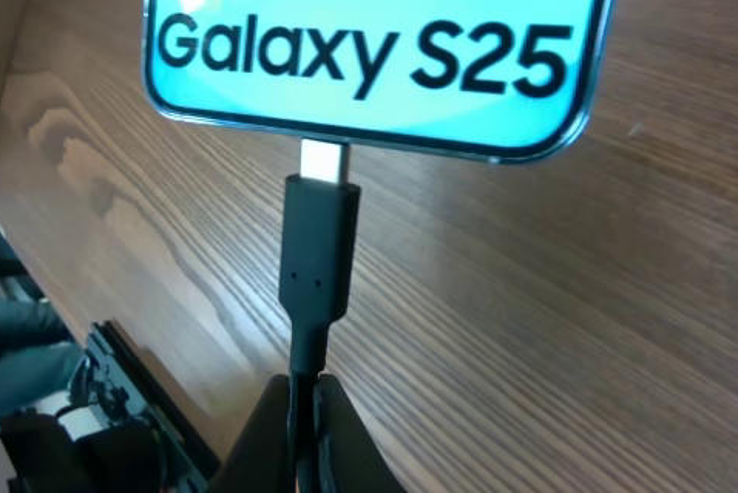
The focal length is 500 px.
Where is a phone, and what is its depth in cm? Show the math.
Position in the image: (374, 30)
Opposite edges: (144, 49), (602, 49)
Size in pixels = 602 - 144 = 458 px
Actual size ~ 7.0 cm
Depth = focal length * actual size / size in pixels = 500 * 7.0 / 458 = 7.6 cm
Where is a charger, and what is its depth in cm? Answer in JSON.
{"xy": [321, 252], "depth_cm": 8.6}
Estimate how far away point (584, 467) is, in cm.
26.0
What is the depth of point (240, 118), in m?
0.081
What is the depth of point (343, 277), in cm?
8.7
